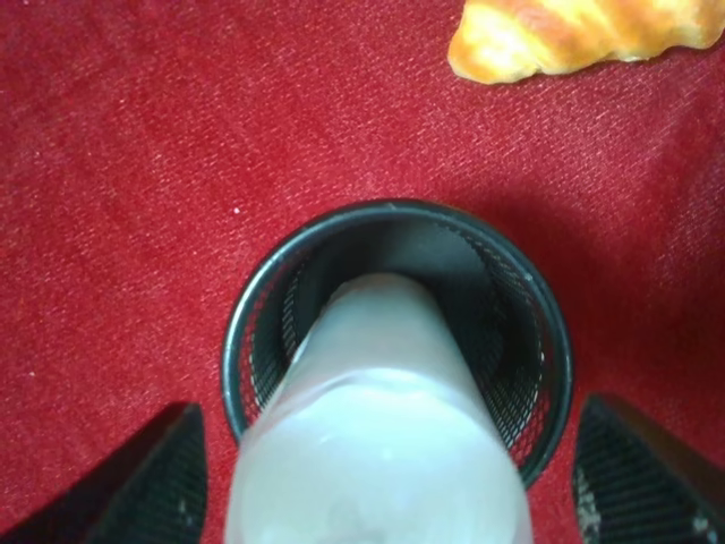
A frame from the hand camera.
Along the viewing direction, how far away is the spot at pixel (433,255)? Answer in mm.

254 mm.

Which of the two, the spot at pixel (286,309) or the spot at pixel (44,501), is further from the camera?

The spot at pixel (44,501).

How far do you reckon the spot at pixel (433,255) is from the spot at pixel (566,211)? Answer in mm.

54 mm.

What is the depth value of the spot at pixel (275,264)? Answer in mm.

169 mm.

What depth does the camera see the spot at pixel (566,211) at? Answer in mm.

260 mm.

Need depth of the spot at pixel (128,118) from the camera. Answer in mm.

260 mm.

